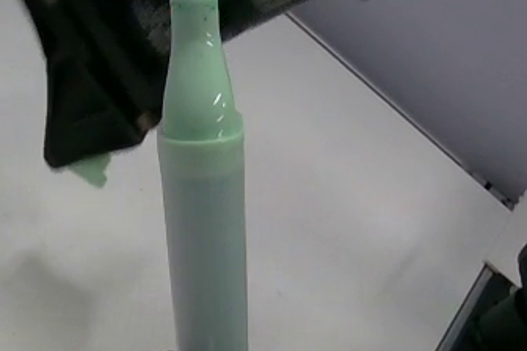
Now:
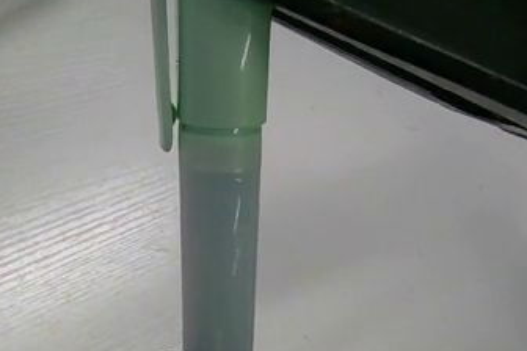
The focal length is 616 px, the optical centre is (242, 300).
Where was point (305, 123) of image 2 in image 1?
[138, 205]
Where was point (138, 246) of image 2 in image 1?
out of view
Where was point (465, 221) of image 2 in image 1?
[314, 250]
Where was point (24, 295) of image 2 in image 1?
out of view
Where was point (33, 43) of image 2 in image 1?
out of view
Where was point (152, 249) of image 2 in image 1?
out of view
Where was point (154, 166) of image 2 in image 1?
out of view
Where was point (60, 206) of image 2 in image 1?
out of view
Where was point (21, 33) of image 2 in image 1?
out of view
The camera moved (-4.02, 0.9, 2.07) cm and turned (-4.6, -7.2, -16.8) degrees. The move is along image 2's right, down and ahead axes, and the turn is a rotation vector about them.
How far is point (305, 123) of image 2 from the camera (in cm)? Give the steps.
Match in image 1: (138, 205)
Lens distortion: small
With the camera's turn undone = (138, 205) rotated by (4.6, 7.2, 16.8) degrees = (253, 140)
Disparity in x = 253 - 305 = -52 px
Pixels from centre = 253 - 242 = 11 px
Depth = (focal length × move right - pixels from centre × move ahead) / disparity = (616 × (-4.02) - 11 × 2.07) / (-52) = (-2476.32 - 22.77) / (-52) = -2499.09 / (-52) = 48.1 cm
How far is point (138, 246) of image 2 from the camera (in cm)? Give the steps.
Match in image 1: out of view, so can't triangulate
Estimated depth ≈ 38.5 cm
